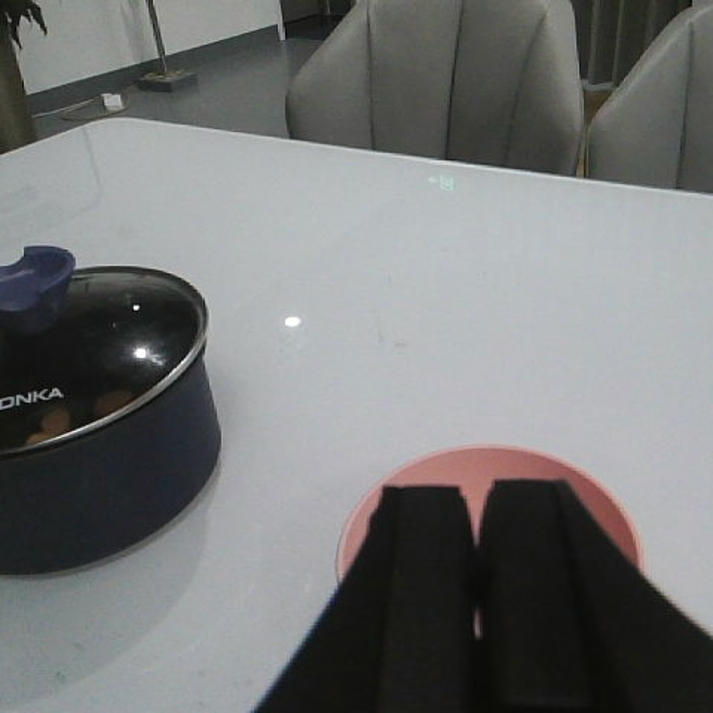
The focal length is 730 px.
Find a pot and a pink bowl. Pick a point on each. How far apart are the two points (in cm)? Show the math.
Pot: pixel (104, 427), depth ≈ 35.0 cm
Pink bowl: pixel (471, 468), depth ≈ 37.9 cm
Difference in the image plane ≈ 17.7 cm
Depth difference = 37.9 - 35.0 = 2.9 cm
Total distance = √(difference in the image plane² + depth difference²) = √(17.7² + 2.9²) = 17.9 cm
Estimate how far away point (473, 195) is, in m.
0.83
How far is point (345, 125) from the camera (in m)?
1.20
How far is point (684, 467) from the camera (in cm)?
45.2
